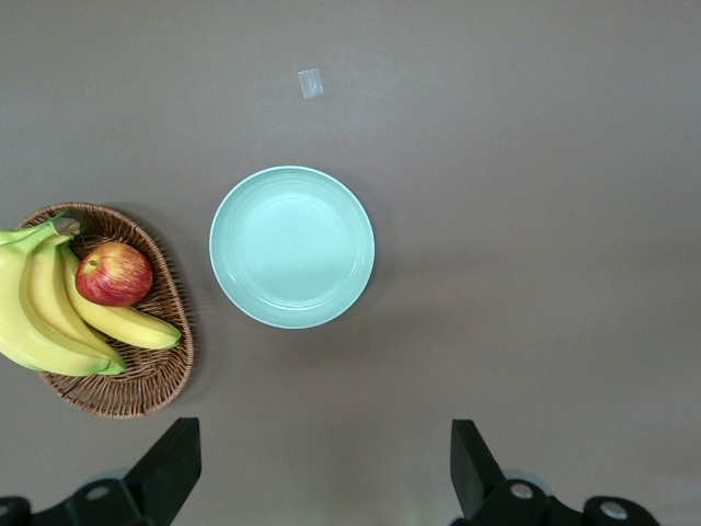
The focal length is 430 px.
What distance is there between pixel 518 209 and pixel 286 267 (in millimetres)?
297

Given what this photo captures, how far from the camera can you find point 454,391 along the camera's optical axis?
1.888 ft

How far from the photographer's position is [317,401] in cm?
57.8

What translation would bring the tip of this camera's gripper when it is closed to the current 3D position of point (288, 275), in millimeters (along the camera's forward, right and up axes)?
(371, -72, 52)

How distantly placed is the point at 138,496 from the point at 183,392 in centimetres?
50.8

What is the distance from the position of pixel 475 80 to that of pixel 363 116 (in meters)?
0.137

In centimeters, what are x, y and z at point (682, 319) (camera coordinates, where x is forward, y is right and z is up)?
(55.5, 43.4, -6.8)

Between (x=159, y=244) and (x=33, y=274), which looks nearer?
(x=33, y=274)

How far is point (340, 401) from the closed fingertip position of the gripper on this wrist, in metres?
0.431

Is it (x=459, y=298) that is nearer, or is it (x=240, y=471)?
(x=459, y=298)

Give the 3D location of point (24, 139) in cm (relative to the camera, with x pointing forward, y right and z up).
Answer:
(50.3, -39.4, 15.3)

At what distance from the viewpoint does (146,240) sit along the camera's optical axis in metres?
0.492

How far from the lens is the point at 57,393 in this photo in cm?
57.2

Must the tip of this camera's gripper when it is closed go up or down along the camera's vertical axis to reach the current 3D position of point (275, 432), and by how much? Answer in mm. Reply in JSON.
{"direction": "down", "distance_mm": 166}

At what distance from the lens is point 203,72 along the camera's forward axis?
48.9 centimetres

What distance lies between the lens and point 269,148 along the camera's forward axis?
0.508 metres

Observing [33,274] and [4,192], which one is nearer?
[33,274]

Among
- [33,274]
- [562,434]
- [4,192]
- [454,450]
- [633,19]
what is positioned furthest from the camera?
[562,434]

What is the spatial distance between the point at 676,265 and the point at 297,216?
48.7cm

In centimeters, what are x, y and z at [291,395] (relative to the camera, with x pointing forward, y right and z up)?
(57.6, -8.4, -17.3)

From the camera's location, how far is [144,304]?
0.532 metres

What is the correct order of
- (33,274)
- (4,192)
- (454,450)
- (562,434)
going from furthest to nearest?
(562,434), (4,192), (33,274), (454,450)

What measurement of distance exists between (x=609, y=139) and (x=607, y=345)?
26.6cm

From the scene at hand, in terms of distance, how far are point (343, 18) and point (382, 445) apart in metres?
0.546

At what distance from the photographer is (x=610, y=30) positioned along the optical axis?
1.574ft

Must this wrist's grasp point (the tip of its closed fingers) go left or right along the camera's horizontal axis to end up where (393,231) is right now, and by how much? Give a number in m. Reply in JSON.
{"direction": "right", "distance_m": 0.060}

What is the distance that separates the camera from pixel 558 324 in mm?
556
